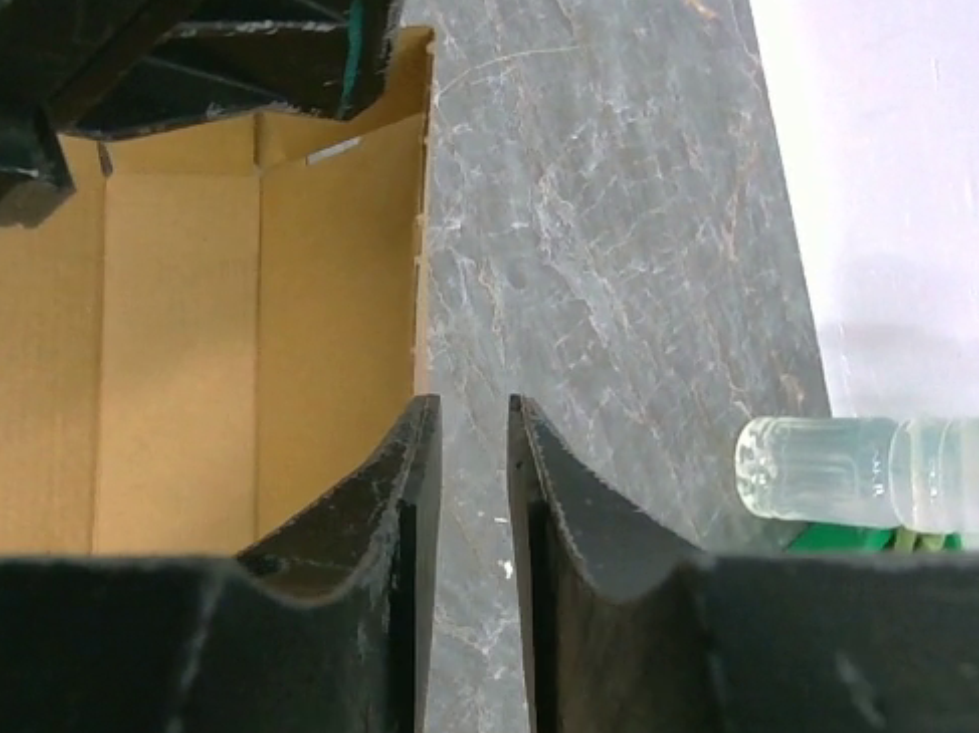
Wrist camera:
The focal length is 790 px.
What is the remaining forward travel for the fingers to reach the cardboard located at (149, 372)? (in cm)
7.4 centimetres
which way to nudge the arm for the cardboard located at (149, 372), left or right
left
